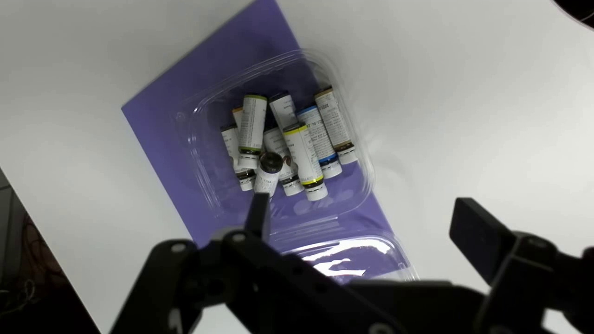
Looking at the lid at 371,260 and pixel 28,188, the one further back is pixel 28,188.
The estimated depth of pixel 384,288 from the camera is nine centimetres.
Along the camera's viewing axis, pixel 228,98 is forty centimetres out.
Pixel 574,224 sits thirty-one centimetres from the camera.
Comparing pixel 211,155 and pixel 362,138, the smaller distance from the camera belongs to pixel 362,138.
